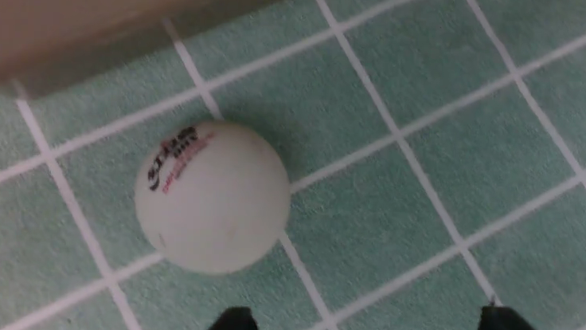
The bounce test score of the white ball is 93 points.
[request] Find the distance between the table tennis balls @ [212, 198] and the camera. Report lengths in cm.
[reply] 18.1 cm.
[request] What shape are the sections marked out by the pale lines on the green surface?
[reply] Squares
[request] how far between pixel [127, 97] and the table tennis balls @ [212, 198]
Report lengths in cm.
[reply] 5.9 cm.
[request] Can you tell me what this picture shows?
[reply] A white ball with dark and reddish printing on it rests on a green surface marked with a grid of pale lines, with a blurry brownish object at the top left.
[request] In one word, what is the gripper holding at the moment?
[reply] Nothing
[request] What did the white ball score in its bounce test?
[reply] 93 points
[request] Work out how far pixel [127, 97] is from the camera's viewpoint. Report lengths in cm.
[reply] 22.3 cm.
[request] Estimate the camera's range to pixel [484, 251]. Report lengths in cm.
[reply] 22.0 cm.
